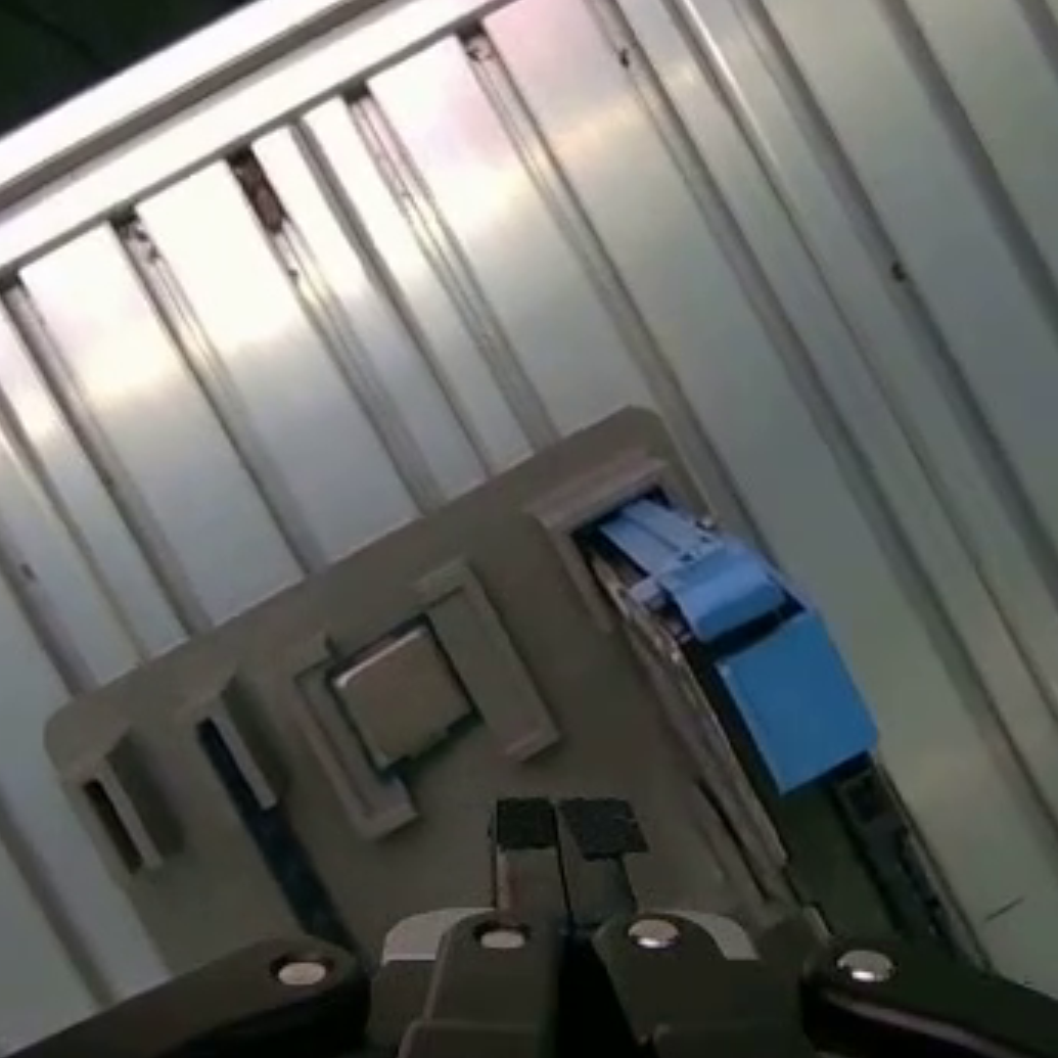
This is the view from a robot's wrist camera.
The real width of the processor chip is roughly 3.4 centimetres.
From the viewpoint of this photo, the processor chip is 35.5 centimetres away.
